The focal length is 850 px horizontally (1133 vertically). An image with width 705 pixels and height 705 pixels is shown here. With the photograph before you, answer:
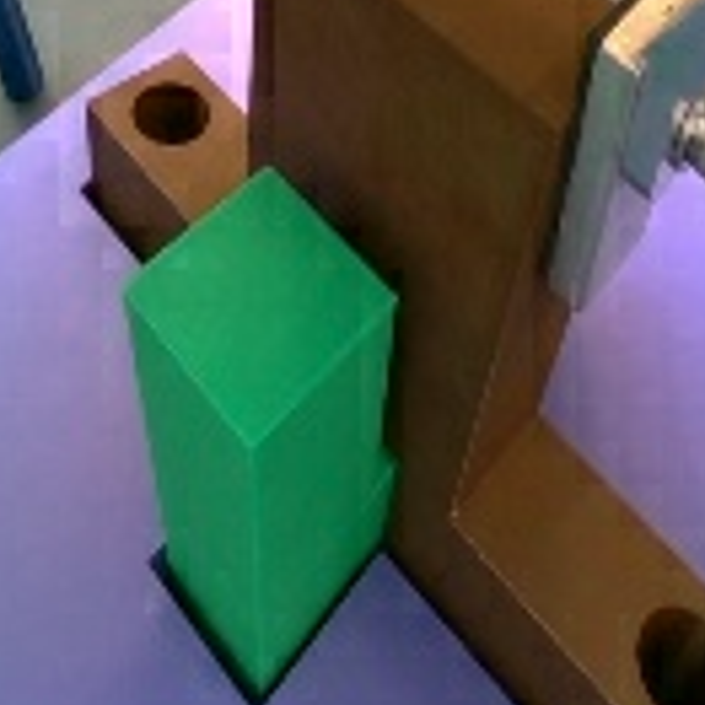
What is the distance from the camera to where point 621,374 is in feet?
0.637

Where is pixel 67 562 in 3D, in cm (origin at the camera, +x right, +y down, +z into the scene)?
(-5.9, 3.2, 17.9)

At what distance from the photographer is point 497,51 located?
12.4 centimetres

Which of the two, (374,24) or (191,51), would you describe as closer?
(374,24)

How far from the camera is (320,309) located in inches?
5.18

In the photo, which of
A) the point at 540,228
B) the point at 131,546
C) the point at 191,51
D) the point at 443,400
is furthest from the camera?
the point at 191,51

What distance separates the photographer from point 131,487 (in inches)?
7.32

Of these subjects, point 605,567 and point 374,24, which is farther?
point 605,567

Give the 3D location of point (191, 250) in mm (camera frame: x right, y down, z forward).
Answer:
(-26, -13, 137)

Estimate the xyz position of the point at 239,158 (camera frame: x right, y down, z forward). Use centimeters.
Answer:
(-2.7, -3.5, 20.4)

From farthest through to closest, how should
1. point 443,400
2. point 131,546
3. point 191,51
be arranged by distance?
point 191,51
point 131,546
point 443,400

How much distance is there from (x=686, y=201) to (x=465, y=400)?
3.87 inches

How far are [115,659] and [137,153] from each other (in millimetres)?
87

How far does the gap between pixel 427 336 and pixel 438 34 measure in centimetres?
4.4

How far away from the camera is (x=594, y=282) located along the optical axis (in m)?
0.136

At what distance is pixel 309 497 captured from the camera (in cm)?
14.1

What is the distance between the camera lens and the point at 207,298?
0.130 meters

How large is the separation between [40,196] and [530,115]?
0.147 metres

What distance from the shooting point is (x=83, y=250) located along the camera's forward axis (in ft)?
0.697

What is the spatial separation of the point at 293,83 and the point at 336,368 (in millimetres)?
50

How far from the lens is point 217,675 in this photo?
0.554 ft

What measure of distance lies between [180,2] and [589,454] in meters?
0.224

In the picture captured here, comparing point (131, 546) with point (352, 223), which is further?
point (131, 546)
